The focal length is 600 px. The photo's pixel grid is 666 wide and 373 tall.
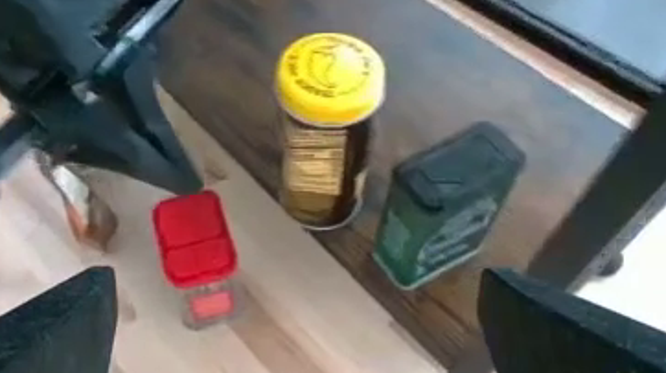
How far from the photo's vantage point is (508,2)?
62.2cm

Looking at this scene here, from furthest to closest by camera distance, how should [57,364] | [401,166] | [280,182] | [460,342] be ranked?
[280,182] → [460,342] → [401,166] → [57,364]

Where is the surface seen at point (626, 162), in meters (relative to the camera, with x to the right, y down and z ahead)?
(0.075, -0.006, 0.167)

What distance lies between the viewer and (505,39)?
2.014ft

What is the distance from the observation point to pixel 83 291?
8.8cm

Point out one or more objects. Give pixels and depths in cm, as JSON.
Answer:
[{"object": "yellow-lid jar", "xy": [326, 131], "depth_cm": 28.5}, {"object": "dark green tin", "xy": [446, 206], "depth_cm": 27.0}]

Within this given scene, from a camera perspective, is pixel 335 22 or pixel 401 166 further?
pixel 335 22

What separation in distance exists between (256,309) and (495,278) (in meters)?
0.350

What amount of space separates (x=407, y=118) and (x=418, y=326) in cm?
14.0

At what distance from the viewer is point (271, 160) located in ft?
1.235

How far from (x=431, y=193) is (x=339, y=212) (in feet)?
0.275

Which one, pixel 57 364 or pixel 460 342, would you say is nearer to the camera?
pixel 57 364

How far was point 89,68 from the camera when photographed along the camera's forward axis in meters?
0.262

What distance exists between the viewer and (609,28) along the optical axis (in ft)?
6.046

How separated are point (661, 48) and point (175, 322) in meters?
1.783

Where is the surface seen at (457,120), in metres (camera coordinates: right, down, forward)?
(0.078, -0.043, 0.399)

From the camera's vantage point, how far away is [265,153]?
1.246 ft

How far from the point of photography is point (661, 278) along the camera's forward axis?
1.563 ft
